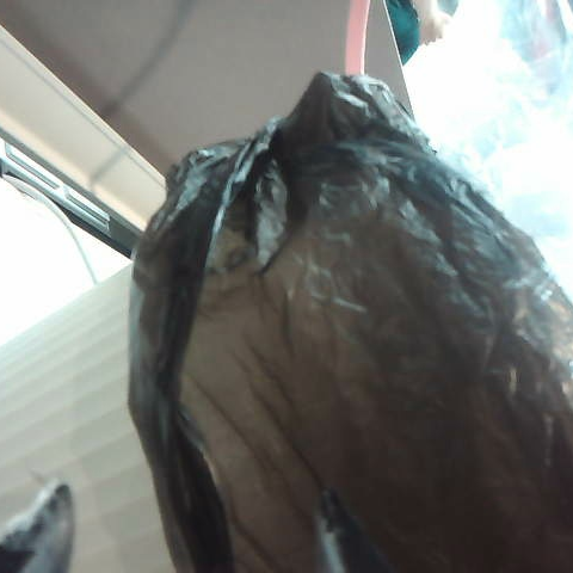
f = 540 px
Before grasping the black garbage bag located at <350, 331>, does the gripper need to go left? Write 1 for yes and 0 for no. 0
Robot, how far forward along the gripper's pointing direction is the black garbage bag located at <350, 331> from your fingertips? Along the gripper's pointing direction, the black garbage bag located at <350, 331> lies ahead of the fingertips by 3.2 cm.
